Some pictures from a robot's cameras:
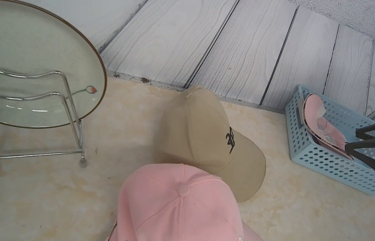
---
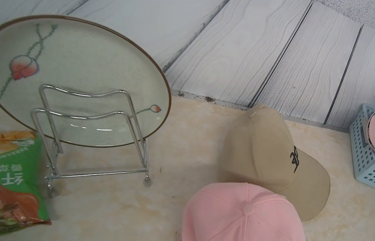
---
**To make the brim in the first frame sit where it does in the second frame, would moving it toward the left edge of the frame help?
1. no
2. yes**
1. no

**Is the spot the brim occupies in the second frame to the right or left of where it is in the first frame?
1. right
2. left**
1. right

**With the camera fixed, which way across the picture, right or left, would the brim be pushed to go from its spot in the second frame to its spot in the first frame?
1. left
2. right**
1. left

